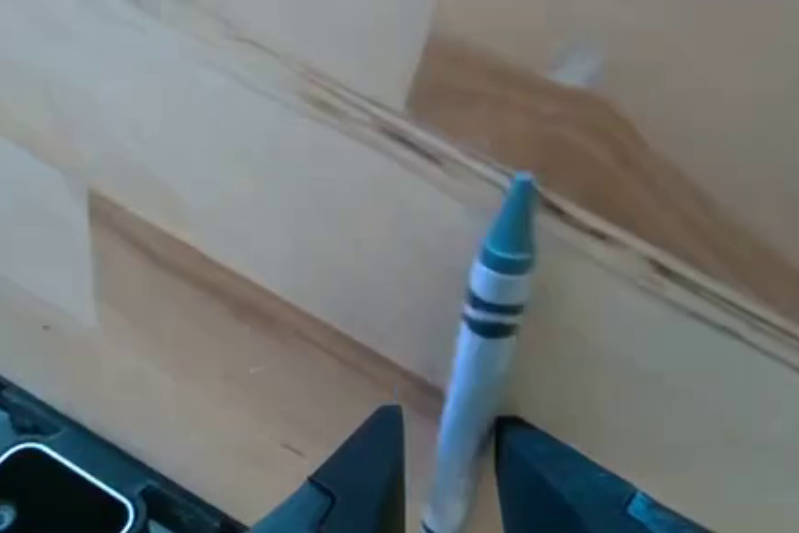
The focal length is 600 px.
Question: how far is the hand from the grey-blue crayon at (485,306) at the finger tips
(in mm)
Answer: 31 millimeters

